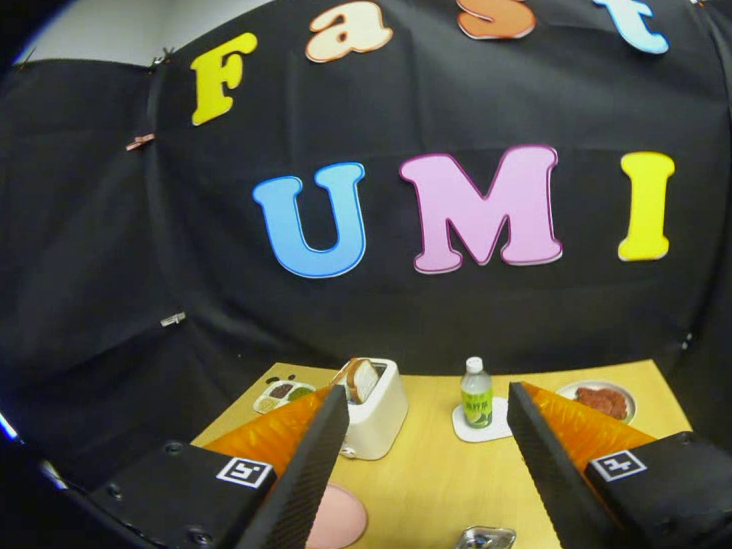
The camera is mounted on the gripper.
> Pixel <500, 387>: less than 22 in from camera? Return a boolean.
False
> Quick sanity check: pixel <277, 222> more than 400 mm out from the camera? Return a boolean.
True
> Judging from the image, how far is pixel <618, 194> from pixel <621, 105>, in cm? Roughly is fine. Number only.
25
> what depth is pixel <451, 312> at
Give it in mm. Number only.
805
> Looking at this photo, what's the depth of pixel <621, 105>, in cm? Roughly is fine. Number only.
46
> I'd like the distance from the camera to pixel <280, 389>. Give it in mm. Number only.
920
